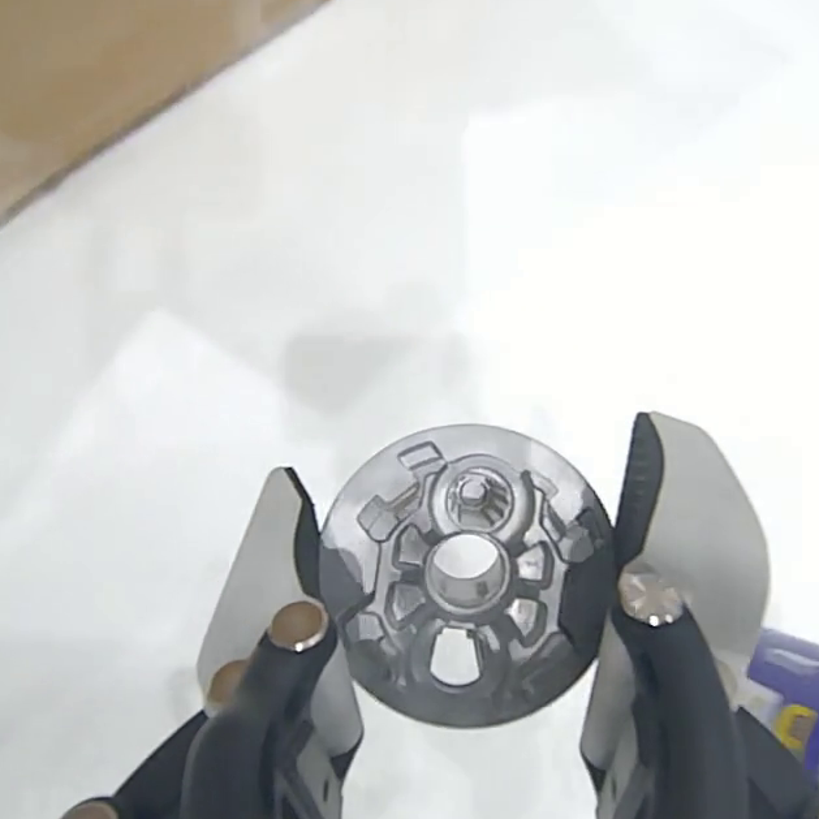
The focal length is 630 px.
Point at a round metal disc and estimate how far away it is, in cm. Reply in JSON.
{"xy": [466, 552], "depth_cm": 10.2}
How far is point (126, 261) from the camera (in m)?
0.211
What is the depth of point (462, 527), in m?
0.103
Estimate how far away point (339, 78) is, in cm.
22.0
